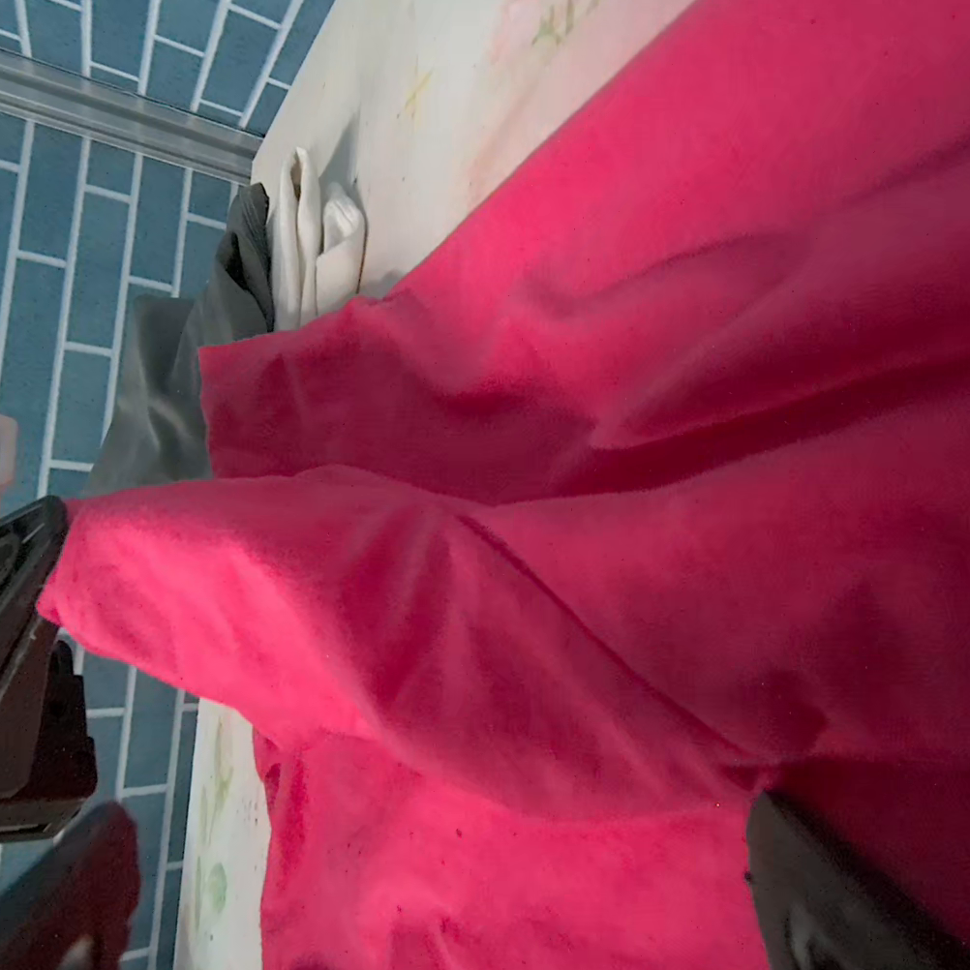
**Question:** Operator question: how far should I jog the arm left/right and up/down to center on the pink cloth at pixel <820, 468>? Report lengths in cm. Use a full sentence.
**Answer:** To face the pink cloth at pixel <820, 468> head-on, the hand should translate 5.5 centimeters right and 4.5 centimeters up.

**Question:** How far must the jaws travel forward to reach the level of the pink cloth at pixel <820, 468>? Report lengths in cm. Use a full sentence.
**Answer:** The along-axis distance from the fingertips to the pink cloth at pixel <820, 468> works out to 1.7 centimeters.

